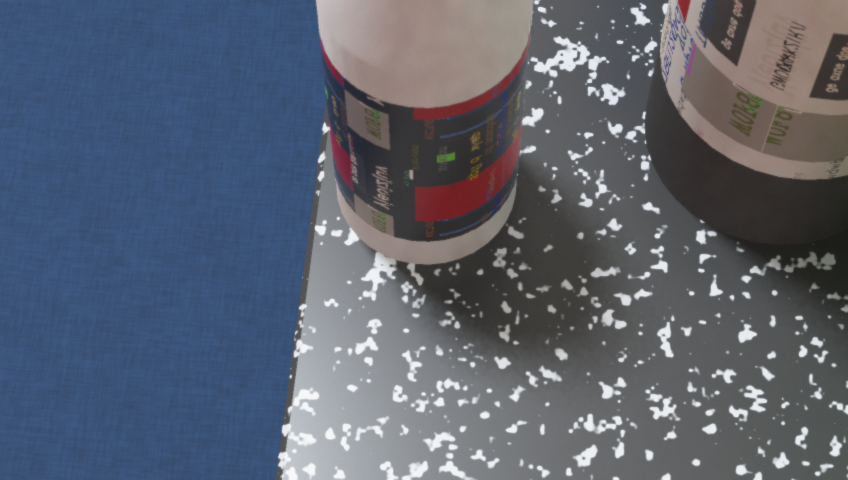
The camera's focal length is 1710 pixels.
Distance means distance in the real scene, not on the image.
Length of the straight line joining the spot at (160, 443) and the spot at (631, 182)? 35.1 inches
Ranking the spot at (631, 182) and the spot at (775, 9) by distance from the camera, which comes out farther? The spot at (631, 182)
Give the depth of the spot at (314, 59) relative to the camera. 58.6 inches
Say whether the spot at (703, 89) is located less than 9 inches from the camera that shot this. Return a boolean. False
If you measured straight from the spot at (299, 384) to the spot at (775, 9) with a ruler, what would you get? 6.6 inches
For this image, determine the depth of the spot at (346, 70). 16.2 inches
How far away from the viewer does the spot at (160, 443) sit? 52.5 inches
